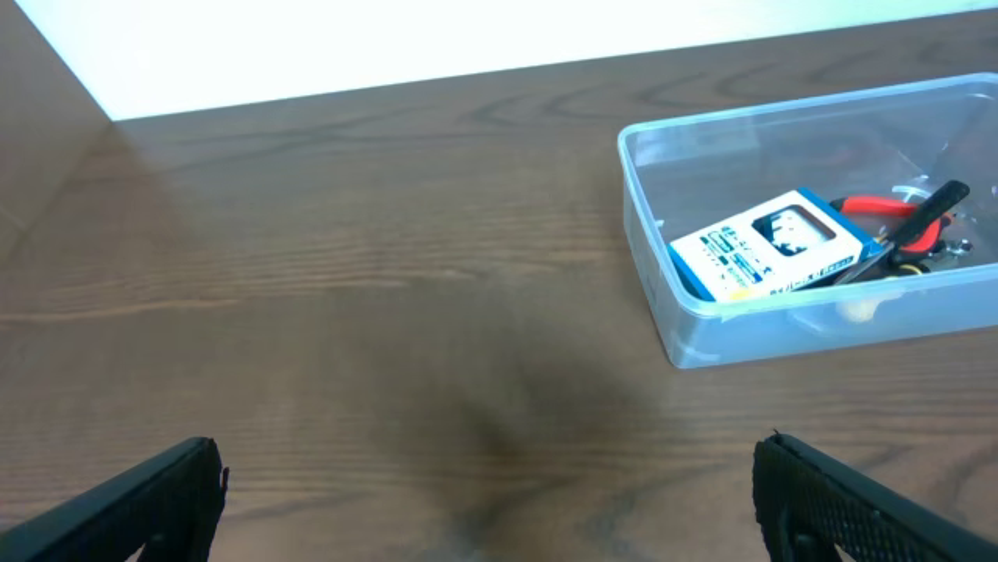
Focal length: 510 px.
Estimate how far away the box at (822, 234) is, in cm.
40.6
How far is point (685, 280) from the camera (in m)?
0.39
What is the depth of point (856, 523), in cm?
6.7
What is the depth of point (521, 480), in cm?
34.2
